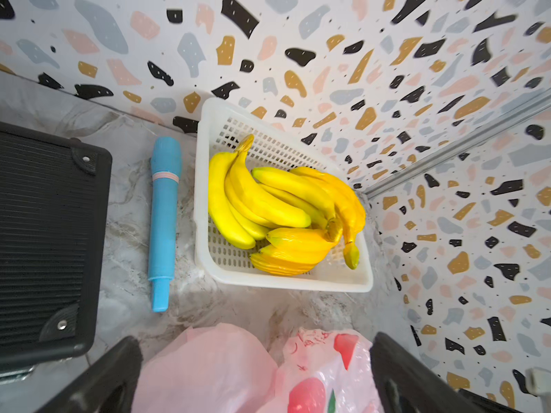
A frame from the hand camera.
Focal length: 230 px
The off-center distance of the blue cylinder at (163, 221) from the gripper centerline is 0.123 m left.
The crumpled pink plastic bag at (233, 368) lies to the gripper's left.
To reach the black case at (11, 232), the hand has to go left.
From the hand camera's perspective, the crumpled pink plastic bag at (233, 368) is offset from the gripper centerline by 0.162 m down.
